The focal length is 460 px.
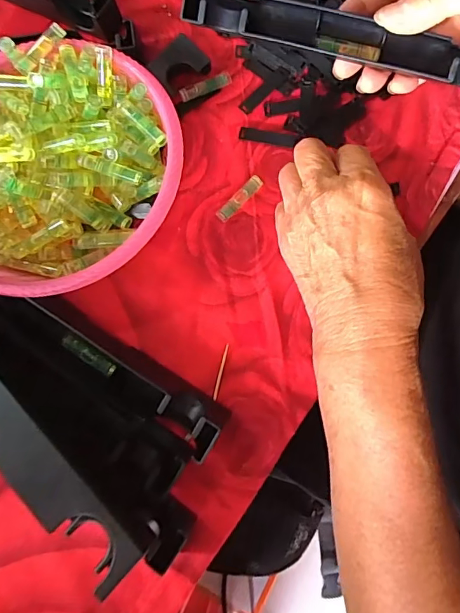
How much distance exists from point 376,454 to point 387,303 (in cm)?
7.0

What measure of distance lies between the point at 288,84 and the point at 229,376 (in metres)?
0.220

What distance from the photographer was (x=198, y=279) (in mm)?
327

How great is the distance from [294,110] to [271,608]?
74.2 centimetres

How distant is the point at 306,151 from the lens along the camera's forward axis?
27.0cm

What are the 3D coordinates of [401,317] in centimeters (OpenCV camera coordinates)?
(8.7, 0.5, 22.7)

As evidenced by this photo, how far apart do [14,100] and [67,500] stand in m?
0.246

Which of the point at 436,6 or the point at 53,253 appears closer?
the point at 436,6

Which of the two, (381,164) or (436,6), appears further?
(381,164)

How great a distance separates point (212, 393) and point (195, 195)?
0.454ft

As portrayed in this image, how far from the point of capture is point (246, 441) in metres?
0.311

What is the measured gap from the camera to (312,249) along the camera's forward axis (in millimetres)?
255

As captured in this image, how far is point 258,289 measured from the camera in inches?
12.62

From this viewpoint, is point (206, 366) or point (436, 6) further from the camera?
point (206, 366)

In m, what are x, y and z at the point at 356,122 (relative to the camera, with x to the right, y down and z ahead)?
(0.097, -0.140, 0.320)

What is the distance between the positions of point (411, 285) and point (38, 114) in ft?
0.874

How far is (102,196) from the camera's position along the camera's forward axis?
1.054 feet

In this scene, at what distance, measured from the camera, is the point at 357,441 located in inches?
8.97

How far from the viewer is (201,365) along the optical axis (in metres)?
0.320

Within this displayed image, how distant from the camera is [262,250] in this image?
323 mm

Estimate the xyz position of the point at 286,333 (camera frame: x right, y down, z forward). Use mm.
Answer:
(40, 16, 317)
